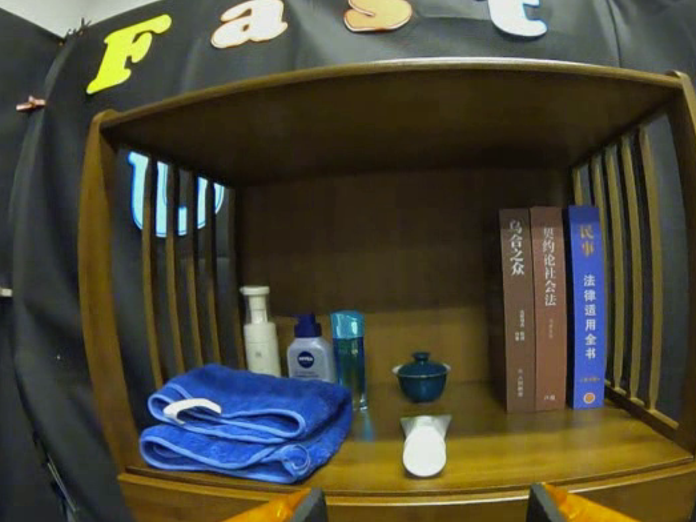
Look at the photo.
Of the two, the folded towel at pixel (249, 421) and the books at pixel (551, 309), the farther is the books.
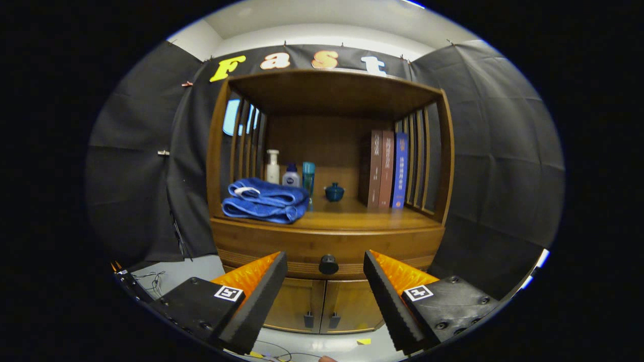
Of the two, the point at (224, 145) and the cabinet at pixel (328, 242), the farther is the point at (224, 145).
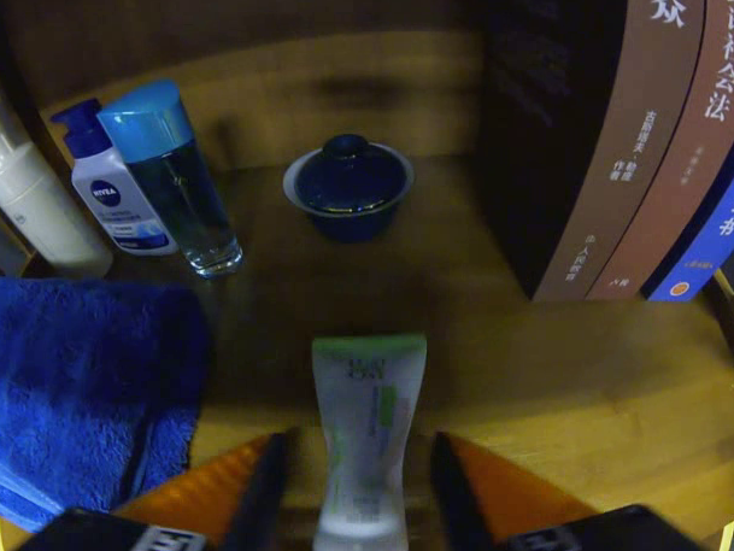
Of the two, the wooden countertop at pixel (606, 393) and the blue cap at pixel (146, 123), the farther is the wooden countertop.
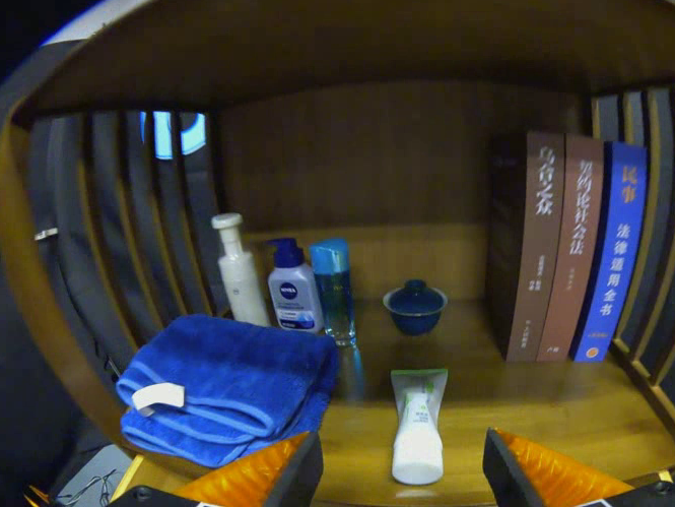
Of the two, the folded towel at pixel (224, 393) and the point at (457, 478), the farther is the folded towel at pixel (224, 393).
